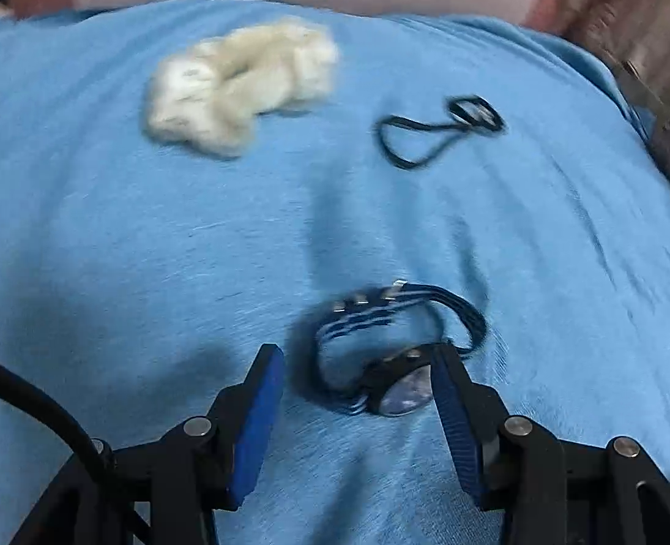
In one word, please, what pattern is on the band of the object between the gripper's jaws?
Striped

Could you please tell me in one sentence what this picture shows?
A gripper with two jaws is positioned by a striped-strap watch on a blue cloth, with a fluffy cream scrunchie and a black looped band lying further back.

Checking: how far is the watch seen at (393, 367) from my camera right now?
Roughly 5.8 inches from the viewpoint.

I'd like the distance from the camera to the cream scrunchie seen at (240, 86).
Around 7.1 inches.

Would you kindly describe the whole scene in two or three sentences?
A blue cloth covers most of the view, and a watch with a dark striped strap lies on it between the two jaws of a black gripper with blue pads. Behind the watch are a fluffy cream scrunchie on the left and a thin black looped band on the right. A black cable curves in at the lower left, and brownish fabric is partly visible at the top right.

